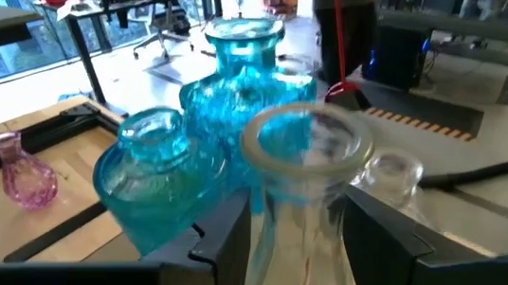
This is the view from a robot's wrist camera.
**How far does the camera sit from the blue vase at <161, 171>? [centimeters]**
I'd estimate 14.3 centimeters.

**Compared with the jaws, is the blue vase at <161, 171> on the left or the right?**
Looks like left.

